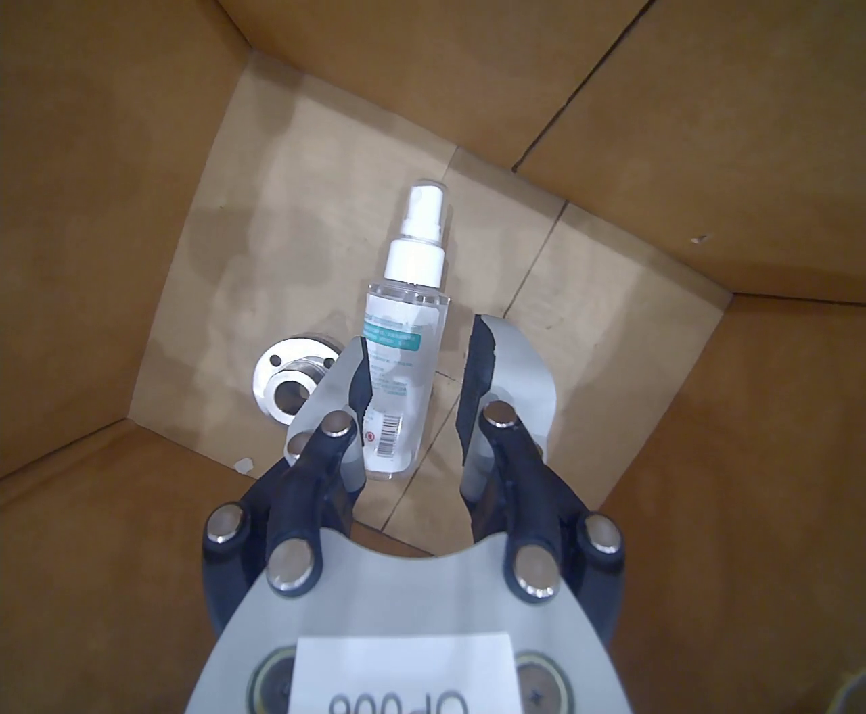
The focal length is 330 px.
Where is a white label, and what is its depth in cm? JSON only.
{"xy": [461, 673], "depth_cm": 4.4}
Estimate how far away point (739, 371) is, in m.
0.15
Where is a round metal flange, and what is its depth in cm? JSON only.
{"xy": [289, 368], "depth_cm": 16.3}
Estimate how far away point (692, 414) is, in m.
0.17
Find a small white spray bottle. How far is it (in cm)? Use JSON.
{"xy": [404, 318], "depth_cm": 13.7}
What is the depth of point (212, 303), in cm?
18.0
